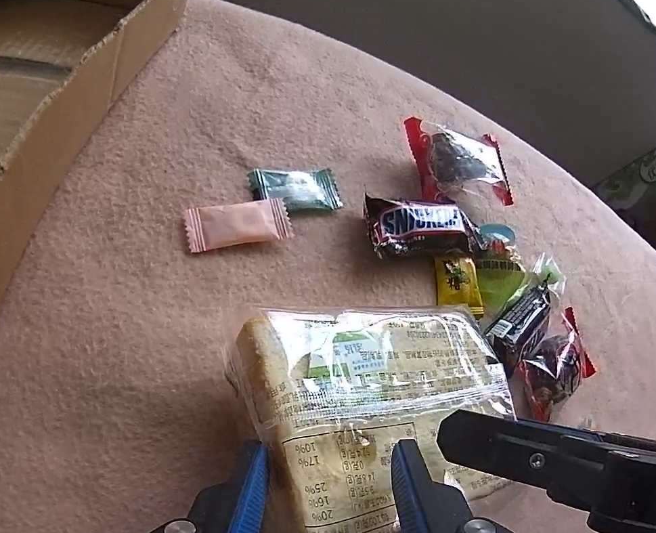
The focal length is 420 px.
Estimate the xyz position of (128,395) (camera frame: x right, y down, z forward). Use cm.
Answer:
(-7.6, 4.6, 14.0)

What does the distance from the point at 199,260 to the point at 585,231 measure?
33.5cm

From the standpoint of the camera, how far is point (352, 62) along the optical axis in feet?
0.920

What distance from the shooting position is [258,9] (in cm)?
64.7

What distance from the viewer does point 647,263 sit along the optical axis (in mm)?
393

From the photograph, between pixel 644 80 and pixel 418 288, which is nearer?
pixel 418 288

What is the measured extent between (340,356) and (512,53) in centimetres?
76.4

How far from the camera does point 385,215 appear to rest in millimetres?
211

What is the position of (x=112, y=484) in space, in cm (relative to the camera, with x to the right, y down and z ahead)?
(-8.1, 7.6, 12.3)

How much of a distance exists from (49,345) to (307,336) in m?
0.103

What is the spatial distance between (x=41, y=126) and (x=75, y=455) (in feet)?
0.389

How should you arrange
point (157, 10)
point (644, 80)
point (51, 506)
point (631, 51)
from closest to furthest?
point (51, 506), point (157, 10), point (631, 51), point (644, 80)

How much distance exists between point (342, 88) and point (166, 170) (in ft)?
0.446

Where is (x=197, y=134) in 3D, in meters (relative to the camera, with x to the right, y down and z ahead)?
(-0.067, -0.071, 0.204)

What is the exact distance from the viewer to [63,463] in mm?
119

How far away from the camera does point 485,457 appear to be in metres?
0.111

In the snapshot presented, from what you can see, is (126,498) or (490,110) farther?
(490,110)

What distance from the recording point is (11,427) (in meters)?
0.115

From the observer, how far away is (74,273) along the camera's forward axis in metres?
0.151

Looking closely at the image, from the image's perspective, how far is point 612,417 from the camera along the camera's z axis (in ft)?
0.849

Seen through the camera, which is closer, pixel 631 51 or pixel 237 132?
pixel 237 132

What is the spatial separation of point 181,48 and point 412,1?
545 millimetres

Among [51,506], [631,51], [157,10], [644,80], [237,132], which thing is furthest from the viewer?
[644,80]
